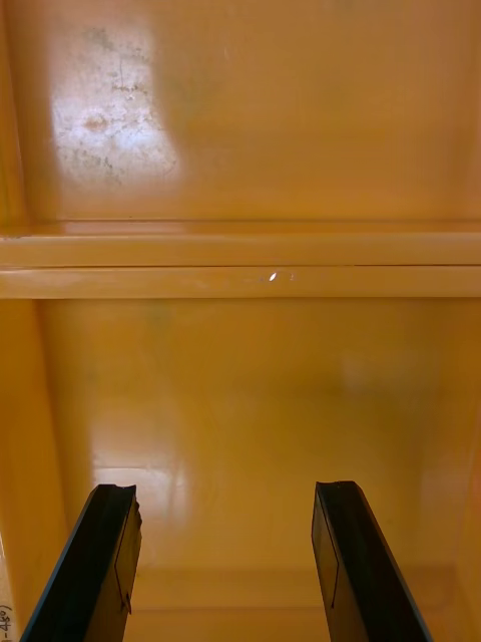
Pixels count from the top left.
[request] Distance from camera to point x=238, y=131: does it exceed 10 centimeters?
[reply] yes
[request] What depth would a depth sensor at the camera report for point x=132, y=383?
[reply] It's roughly 26.9 centimeters from the lens.
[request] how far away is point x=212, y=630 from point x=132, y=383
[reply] Roughly 21.4 centimeters.
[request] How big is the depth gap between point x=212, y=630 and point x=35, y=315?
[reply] That's about 5.4 centimeters.
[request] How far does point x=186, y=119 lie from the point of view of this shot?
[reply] It's about 22.9 centimeters away.
